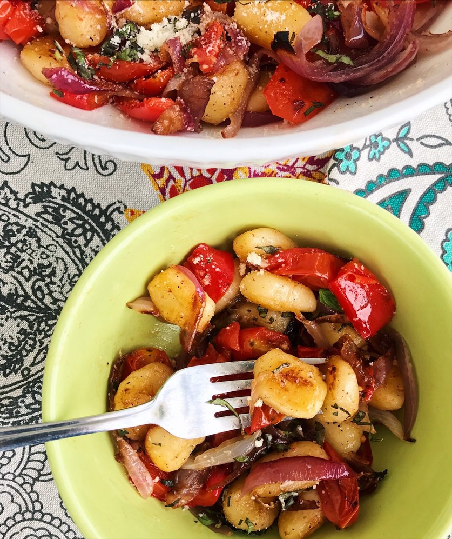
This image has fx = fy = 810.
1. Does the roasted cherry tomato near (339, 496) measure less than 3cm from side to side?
yep
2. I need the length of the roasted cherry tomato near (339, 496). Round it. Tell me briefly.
Around 3cm long.
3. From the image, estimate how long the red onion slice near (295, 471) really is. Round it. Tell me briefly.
Probably 4cm.
